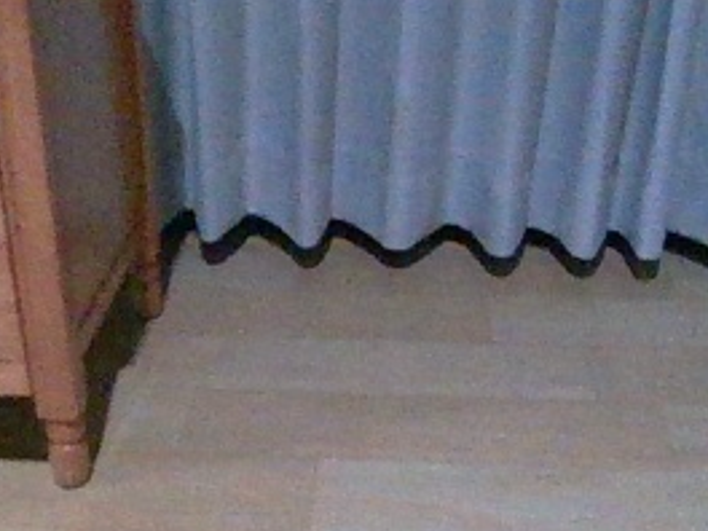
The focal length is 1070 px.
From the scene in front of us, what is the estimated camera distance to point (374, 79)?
1291mm

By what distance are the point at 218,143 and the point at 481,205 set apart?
33.0cm

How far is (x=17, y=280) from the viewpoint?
2.939 feet

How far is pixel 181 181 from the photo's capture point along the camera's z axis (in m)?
1.355

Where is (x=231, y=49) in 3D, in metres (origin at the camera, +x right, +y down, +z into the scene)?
(-0.141, -0.244, 1.257)

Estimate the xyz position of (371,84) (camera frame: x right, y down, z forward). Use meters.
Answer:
(0.020, -0.210, 1.295)

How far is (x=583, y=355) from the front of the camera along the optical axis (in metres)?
1.257

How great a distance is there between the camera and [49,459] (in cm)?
99.3

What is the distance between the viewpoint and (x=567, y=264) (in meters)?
1.462

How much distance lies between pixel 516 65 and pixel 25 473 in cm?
70.2

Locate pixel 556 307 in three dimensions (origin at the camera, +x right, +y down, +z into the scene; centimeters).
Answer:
(25.4, 5.4, 135.5)

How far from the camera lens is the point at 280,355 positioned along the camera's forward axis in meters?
1.239

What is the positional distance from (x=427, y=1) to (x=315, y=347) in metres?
0.409

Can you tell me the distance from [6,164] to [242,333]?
0.473 m

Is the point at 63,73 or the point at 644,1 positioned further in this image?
the point at 644,1

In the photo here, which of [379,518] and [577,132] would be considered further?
[577,132]

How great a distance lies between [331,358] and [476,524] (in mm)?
326

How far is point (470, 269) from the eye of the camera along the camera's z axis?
4.718ft

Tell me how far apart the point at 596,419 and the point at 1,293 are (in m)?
0.623

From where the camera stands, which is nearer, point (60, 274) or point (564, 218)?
point (60, 274)

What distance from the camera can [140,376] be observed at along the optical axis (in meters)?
1.192
